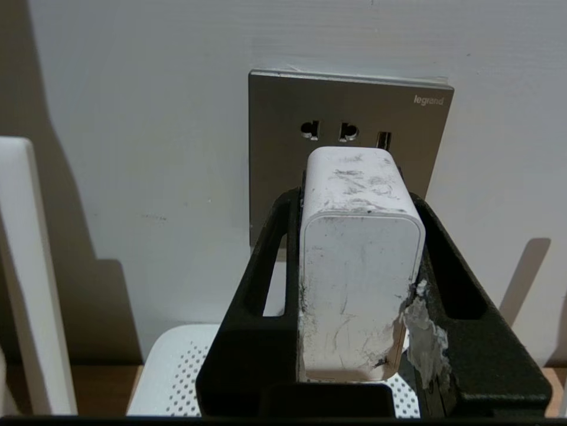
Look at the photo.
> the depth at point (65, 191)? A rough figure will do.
19 cm.
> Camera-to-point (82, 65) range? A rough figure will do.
16 cm.
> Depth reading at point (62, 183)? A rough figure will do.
19 cm.
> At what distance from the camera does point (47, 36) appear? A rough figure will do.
16 cm.
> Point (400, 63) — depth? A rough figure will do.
16 cm.
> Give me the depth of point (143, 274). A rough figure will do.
22 cm.
